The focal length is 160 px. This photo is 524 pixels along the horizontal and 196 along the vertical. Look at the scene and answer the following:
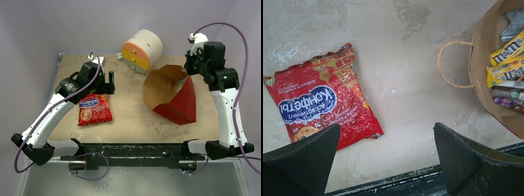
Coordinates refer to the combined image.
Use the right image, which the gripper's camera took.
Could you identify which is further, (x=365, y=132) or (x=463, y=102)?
(x=463, y=102)

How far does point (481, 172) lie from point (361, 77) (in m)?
0.375

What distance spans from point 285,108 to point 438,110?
14.81 inches

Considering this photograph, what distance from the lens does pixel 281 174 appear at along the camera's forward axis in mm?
71

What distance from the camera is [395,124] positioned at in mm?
433

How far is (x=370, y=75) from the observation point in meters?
0.416

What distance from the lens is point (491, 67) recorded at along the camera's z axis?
0.357 meters

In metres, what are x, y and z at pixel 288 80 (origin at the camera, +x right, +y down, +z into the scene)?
(-0.232, -0.041, 0.338)

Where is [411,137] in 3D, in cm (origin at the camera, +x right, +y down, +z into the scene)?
(4.5, 10.6, 44.3)

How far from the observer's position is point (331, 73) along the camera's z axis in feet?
1.151

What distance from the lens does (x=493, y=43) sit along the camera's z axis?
35.7 centimetres

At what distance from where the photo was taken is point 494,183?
0.060 m

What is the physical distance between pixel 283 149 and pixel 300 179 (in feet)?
0.064

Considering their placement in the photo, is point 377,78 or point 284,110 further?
point 377,78

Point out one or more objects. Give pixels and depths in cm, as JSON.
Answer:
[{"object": "large red crisp packet", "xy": [320, 108], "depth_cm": 33.6}, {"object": "silver foil packet", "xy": [513, 22], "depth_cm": 34.9}, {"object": "paper bag", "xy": [479, 53], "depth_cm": 32.2}]

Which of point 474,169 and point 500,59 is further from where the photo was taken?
point 500,59

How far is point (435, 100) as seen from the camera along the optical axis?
452 millimetres

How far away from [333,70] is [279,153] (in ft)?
0.983
